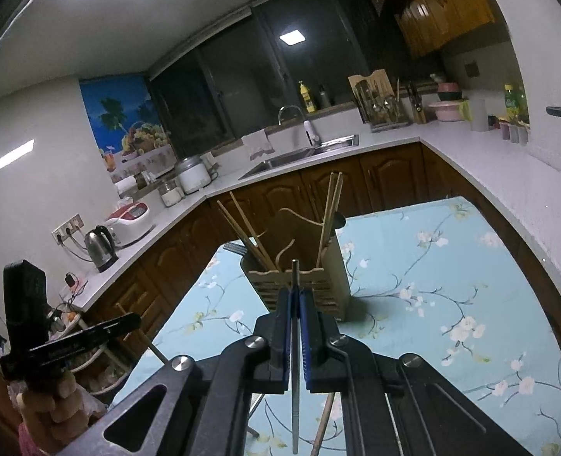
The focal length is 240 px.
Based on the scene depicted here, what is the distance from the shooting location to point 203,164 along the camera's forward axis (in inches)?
77.54

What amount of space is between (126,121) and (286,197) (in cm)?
172.8

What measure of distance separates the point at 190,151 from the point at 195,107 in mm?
474

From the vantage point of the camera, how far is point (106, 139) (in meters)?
1.54

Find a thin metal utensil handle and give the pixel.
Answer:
[295,374]

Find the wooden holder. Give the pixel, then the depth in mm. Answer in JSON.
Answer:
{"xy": [307, 277], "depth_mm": 338}

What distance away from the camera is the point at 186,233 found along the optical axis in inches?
57.15

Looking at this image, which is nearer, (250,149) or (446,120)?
(446,120)

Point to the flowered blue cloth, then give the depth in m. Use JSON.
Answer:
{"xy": [442, 277], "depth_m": 0.339}

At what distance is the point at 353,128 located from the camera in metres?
1.61

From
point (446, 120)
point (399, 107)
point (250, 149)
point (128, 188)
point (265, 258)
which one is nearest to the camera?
point (265, 258)

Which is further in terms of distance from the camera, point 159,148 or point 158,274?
point 159,148

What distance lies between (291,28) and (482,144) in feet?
5.68

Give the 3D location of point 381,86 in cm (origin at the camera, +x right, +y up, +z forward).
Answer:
(65.7, 95.0, 127.9)

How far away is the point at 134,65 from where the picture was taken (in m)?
1.63

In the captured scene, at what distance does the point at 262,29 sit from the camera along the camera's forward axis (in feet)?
5.05

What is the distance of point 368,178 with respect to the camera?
125.4 centimetres

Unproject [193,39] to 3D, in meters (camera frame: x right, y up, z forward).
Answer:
(-0.872, 1.823, 1.658)

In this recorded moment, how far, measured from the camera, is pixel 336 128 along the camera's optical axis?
1656 mm

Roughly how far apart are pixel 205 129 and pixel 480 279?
2.41 m

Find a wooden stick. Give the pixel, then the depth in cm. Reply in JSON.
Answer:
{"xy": [320, 432], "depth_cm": 20.8}
